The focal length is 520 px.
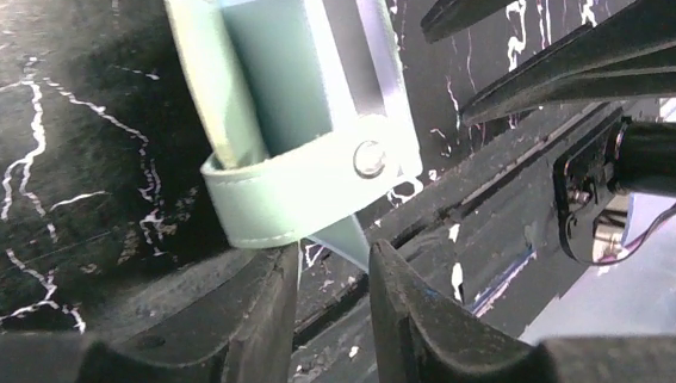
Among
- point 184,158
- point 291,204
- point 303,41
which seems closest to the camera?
point 291,204

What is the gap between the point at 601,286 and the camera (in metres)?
0.481

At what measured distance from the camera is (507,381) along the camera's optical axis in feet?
0.132

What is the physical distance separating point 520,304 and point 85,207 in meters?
0.310

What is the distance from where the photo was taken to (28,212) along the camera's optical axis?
0.158m

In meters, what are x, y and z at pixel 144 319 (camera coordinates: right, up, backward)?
(-0.071, -0.047, -0.189)

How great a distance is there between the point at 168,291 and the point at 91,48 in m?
0.090

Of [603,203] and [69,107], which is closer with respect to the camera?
[69,107]

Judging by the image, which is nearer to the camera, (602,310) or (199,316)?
(199,316)

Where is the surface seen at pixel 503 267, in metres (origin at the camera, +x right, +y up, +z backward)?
(0.116, -0.053, -0.360)

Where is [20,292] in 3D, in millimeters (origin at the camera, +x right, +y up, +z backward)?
(-99, -32, -160)

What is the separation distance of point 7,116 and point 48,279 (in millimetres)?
53

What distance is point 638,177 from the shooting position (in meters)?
0.420

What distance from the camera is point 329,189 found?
12.4cm

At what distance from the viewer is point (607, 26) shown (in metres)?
0.136

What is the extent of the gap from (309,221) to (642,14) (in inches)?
3.87

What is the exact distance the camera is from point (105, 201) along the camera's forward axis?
0.174 metres

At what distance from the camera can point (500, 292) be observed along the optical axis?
13.89 inches

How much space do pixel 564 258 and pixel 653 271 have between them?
238 mm

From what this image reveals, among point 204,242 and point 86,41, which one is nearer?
point 86,41

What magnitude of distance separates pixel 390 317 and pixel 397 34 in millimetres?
192

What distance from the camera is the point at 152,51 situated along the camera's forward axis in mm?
177

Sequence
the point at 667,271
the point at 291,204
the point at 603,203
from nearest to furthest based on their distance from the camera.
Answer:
the point at 291,204 → the point at 603,203 → the point at 667,271
